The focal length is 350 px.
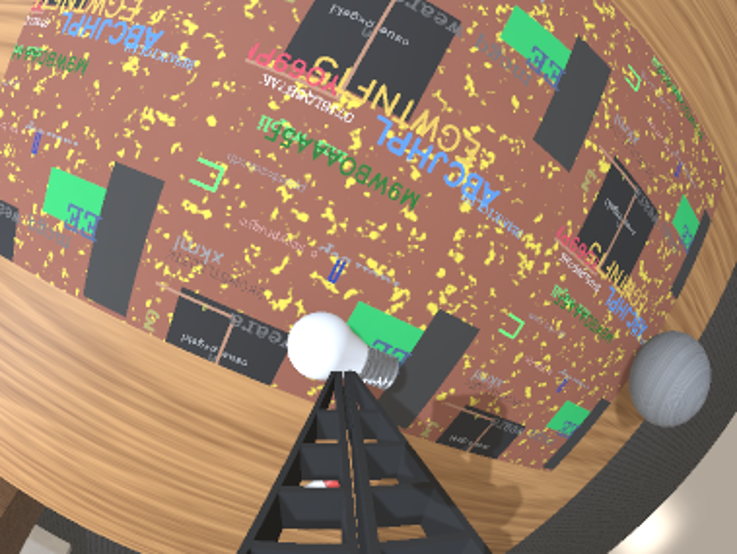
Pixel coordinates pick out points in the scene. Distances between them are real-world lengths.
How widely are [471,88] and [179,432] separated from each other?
0.789 feet

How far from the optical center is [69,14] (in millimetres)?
92

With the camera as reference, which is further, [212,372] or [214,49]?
[212,372]

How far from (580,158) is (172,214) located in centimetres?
20.1

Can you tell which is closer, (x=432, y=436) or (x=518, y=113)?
(x=518, y=113)

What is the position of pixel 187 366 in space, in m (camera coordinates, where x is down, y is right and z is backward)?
(0.046, -0.093, -0.161)

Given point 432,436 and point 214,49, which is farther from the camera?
point 432,436

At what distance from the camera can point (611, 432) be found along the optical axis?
0.784 ft

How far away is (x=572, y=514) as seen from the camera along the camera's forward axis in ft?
5.953

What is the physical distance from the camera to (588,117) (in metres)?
0.150

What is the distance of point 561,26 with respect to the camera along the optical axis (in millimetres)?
133

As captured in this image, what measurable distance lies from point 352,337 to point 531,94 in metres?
0.143

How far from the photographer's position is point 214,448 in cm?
18.1

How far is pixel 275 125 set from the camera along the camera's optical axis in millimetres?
133

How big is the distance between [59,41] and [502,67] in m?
0.213

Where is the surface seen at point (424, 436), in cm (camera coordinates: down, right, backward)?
(9.6, 3.7, -19.8)

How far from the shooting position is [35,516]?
2.720ft
